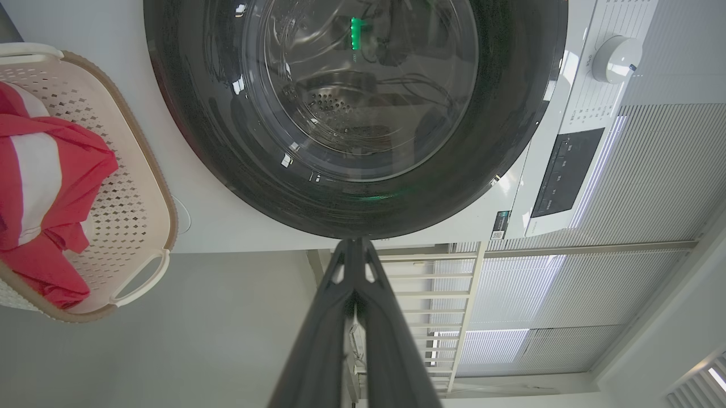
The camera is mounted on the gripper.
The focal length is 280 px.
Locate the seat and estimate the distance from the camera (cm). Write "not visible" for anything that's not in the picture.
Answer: not visible
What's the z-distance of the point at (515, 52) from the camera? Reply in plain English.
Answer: Seen from the camera, the point at (515, 52) lies at a depth of 31.1 cm.
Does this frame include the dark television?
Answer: No
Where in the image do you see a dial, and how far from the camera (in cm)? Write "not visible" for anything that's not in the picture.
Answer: (615, 56), 32.5 cm
